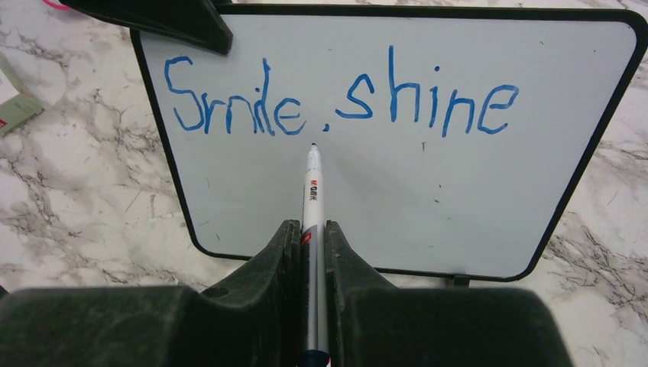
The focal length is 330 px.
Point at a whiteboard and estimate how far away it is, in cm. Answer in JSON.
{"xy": [451, 102], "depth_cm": 20.4}
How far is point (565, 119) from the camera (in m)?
0.199
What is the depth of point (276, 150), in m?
0.240
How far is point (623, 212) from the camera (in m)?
0.331
